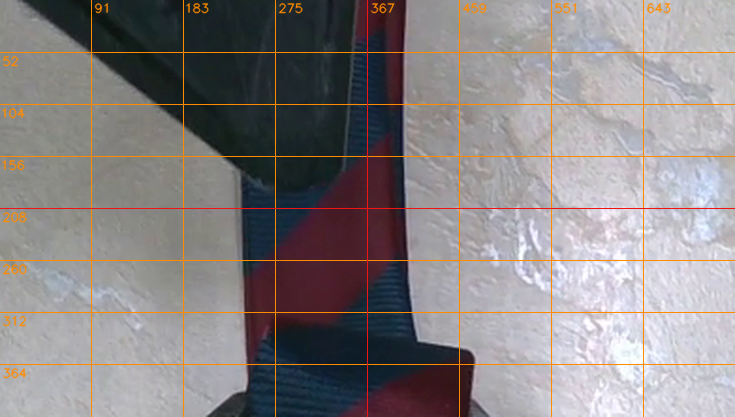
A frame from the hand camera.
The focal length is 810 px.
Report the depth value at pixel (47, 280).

7.2 inches

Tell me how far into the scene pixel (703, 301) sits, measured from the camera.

7.5 inches

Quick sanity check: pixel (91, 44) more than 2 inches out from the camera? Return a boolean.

True

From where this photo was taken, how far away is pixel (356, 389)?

4.8 inches

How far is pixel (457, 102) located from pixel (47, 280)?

4.1 inches

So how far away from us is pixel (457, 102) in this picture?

7.9 inches

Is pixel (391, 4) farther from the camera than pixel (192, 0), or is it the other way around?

Pixel (391, 4)

